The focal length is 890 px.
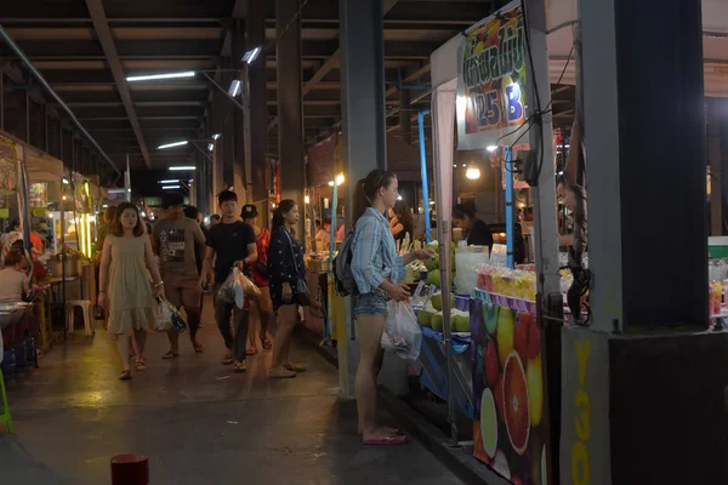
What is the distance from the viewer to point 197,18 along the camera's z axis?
817 inches

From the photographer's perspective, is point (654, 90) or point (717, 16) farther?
point (717, 16)

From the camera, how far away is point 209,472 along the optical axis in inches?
230

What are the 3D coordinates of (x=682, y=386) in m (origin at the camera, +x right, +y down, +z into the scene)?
(1.29, 0.58, 3.59)

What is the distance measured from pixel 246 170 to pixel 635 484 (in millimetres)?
16739

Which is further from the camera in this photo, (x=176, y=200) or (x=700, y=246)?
(x=176, y=200)

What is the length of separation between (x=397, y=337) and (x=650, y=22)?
125 inches

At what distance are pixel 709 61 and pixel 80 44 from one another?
1916 cm

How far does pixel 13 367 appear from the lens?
937cm

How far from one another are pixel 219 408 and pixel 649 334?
5106mm

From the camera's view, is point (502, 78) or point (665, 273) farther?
point (502, 78)

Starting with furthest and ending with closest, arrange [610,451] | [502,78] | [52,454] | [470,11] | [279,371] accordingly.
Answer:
1. [470,11]
2. [279,371]
3. [52,454]
4. [502,78]
5. [610,451]

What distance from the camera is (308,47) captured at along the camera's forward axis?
23469 mm

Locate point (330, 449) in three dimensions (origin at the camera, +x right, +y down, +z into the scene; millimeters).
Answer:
(-240, 1488, 6383)

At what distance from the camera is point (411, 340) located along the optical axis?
6.26m

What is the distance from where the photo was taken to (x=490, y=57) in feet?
17.3

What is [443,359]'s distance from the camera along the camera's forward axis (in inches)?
267

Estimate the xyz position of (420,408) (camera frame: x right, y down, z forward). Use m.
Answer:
(0.48, 1.42, 7.59)

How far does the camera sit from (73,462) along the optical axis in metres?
6.14

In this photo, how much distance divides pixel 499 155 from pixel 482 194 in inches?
802

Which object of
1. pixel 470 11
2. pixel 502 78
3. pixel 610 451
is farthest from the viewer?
pixel 470 11

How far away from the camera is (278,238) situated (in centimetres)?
893

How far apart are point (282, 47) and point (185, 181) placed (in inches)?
1814
